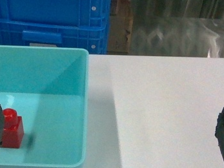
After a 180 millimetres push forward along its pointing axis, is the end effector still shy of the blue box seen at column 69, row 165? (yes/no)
no
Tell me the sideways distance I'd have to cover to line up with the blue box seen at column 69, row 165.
2.5 centimetres to the left
